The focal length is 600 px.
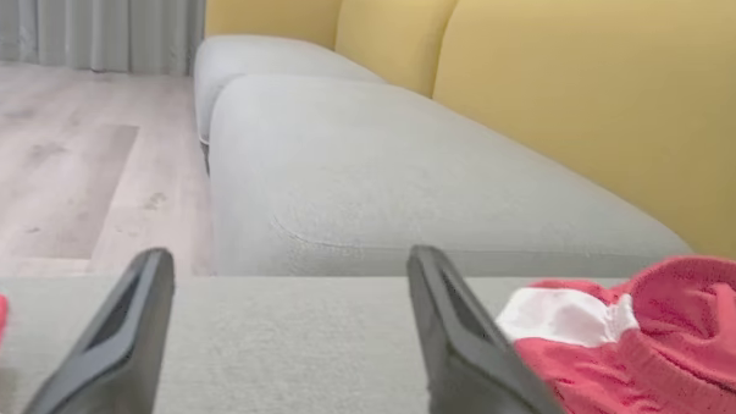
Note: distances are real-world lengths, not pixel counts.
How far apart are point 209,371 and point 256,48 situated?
1902mm

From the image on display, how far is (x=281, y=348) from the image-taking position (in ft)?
1.12

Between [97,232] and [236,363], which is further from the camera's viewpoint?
[97,232]

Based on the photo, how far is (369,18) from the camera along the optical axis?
7.583ft

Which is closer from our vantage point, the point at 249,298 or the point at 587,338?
the point at 587,338

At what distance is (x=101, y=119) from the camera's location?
90.69 inches

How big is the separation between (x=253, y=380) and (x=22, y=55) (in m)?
3.65

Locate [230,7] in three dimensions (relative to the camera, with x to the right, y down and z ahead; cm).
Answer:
(-63.3, -91.5, 269.4)

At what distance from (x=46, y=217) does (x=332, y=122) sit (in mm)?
800

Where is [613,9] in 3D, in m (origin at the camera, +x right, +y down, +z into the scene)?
(0.412, -0.336, 1.074)

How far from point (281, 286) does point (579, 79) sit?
0.86 metres

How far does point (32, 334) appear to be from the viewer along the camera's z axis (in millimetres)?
319

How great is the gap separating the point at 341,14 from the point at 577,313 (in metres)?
2.59

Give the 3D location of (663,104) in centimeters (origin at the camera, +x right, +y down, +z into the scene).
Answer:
(42.5, -14.9, 92.7)

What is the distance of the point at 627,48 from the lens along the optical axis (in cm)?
101.4

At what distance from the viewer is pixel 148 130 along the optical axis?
2219 millimetres

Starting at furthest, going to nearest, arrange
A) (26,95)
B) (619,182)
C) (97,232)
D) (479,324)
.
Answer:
1. (26,95)
2. (97,232)
3. (619,182)
4. (479,324)

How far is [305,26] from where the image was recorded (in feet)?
9.03

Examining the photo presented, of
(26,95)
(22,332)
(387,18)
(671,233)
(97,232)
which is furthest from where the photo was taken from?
(26,95)

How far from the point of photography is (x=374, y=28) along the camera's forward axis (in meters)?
2.24

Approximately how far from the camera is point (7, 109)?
224.2 centimetres

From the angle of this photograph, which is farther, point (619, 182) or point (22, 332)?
point (619, 182)

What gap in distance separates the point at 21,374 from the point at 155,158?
1.72 m
